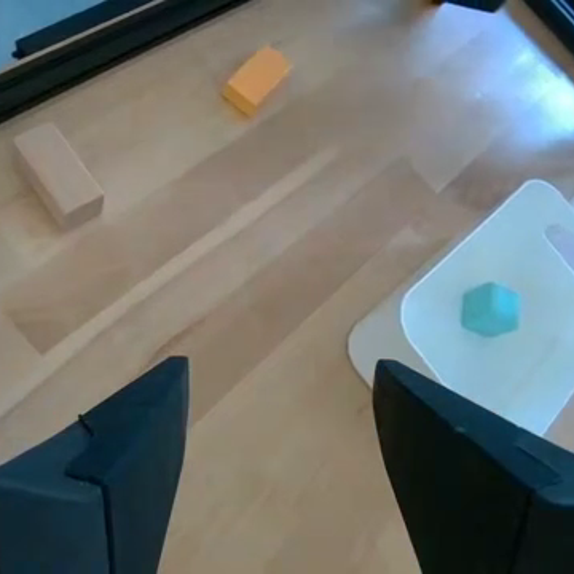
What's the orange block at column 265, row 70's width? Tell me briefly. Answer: Close to 32mm.
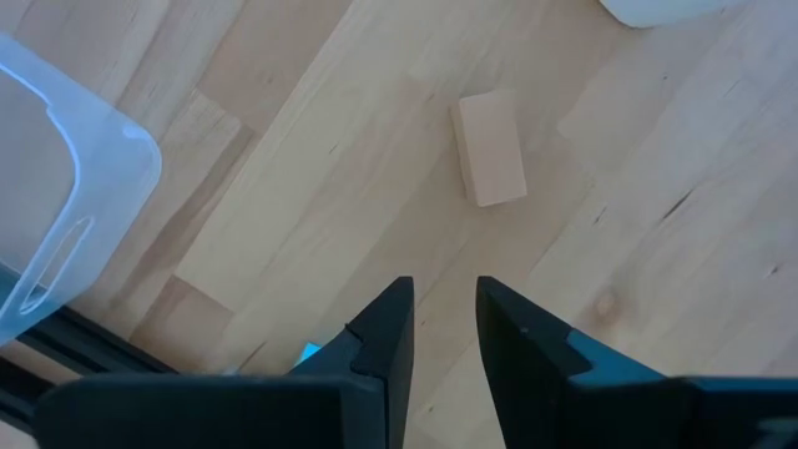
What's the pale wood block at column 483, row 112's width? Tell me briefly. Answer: Close to 33mm.
